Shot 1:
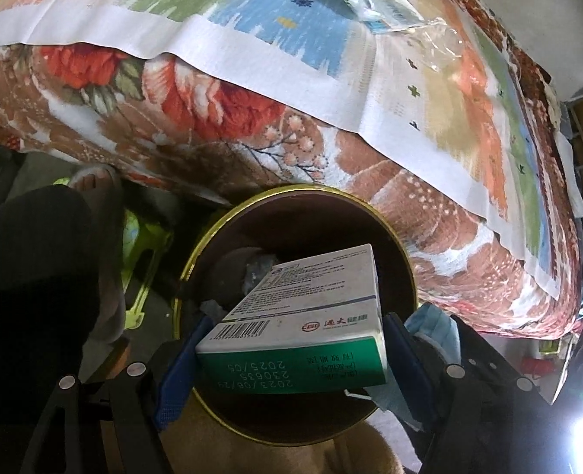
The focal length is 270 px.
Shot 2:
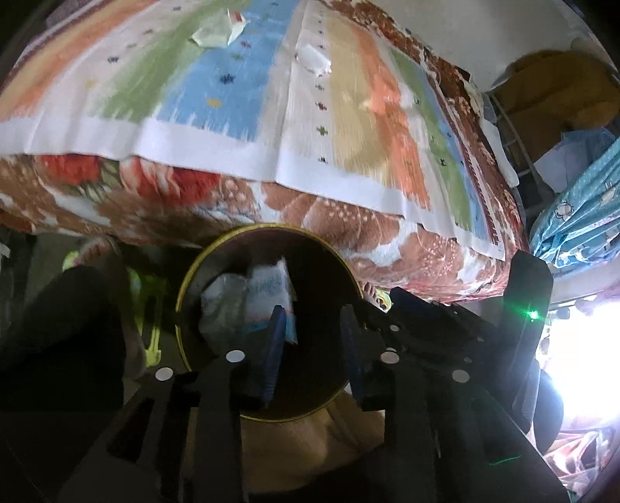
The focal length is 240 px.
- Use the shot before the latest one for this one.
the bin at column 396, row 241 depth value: 10.2 inches
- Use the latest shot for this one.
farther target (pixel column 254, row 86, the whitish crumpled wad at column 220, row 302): the whitish crumpled wad at column 220, row 302
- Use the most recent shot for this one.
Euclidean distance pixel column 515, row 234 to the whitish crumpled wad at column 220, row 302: 36.4 inches
